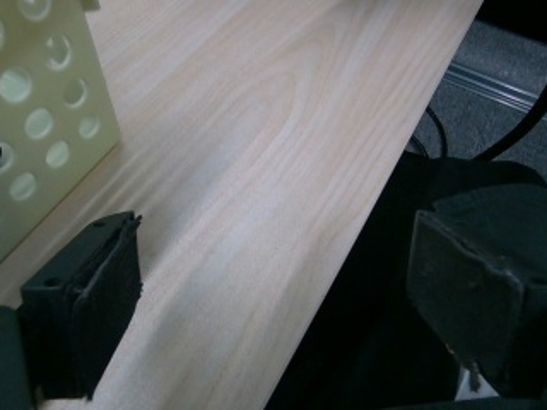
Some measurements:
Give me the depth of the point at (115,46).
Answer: Approx. 177 mm
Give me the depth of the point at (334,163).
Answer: Approx. 156 mm
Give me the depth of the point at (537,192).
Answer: Approx. 268 mm
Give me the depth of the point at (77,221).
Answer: Approx. 130 mm
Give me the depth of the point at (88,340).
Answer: Approx. 64 mm
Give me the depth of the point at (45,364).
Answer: Approx. 60 mm
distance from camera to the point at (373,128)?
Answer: Approx. 167 mm
